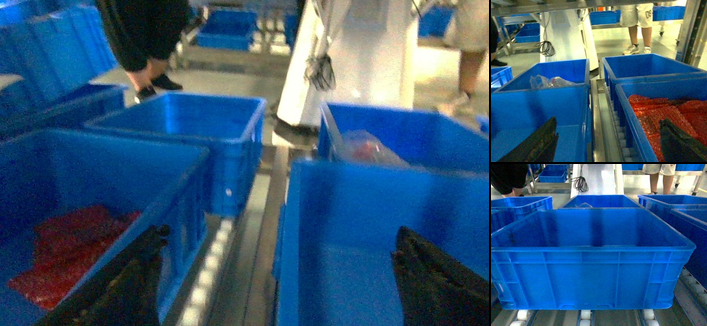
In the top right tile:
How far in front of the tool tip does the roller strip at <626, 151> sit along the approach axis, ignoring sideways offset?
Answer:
21.3 cm
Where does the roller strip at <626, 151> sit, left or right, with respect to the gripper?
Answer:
right
